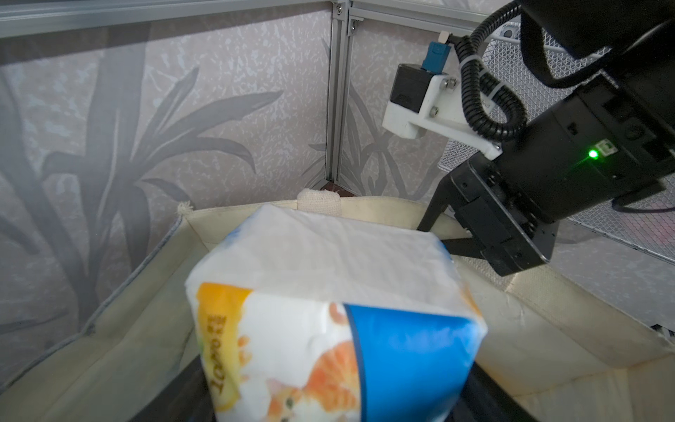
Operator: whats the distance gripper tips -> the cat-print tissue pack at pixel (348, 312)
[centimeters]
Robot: 4.8 cm
